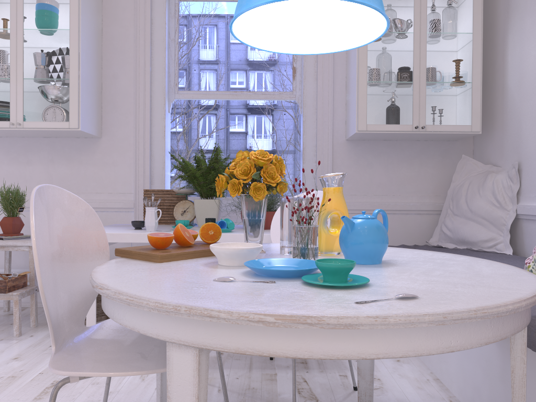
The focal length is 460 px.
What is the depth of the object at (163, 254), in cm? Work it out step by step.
Endpoints: (115, 256), (210, 249)
Real size ≈ 30.2 cm
Apparent size = sqrt((210 - 115)^2 + (256 - 249)^2) = 95 px
Distance = focal length * real size / apparent size = 460 * 30.2 / 95 = 146.2 cm
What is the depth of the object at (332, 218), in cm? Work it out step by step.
Endpoints: (333, 173), (333, 255)
Real size ≈ 26.6 cm
Apparent size = 255 - 173 = 82 px
Distance = focal length * real size / apparent size = 460 * 26.6 / 82 = 149.2 cm
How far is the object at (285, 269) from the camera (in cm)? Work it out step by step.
Endpoints: (245, 265), (316, 265)
Real size ≈ 17.4 cm
Apparent size = 316 - 245 = 71 px
Distance = focal length * real size / apparent size = 460 * 17.4 / 71 = 112.7 cm
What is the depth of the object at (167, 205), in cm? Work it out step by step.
Endpoints: (143, 195), (186, 196)
Real size ≈ 28.4 cm
Apparent size = sqrt((186 - 143)^2 + (196 - 195)^2) = 43 px
Distance = focal length * real size / apparent size = 460 * 28.4 / 43 = 303.8 cm
